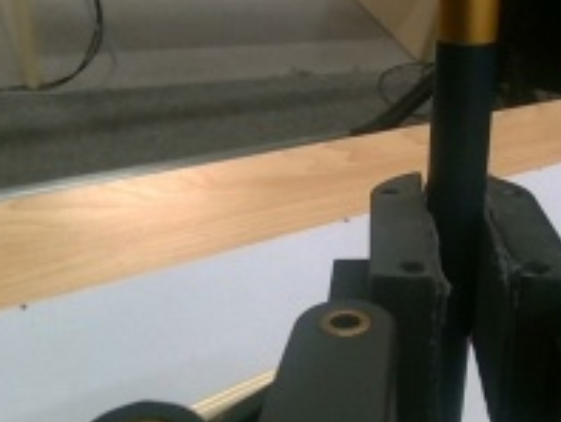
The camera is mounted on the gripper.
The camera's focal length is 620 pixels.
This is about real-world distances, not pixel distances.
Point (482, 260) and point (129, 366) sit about 27.0 cm from each other.
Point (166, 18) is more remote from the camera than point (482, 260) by 191.8 cm.
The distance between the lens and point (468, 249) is 9.1 cm.
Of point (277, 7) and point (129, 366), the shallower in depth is point (129, 366).
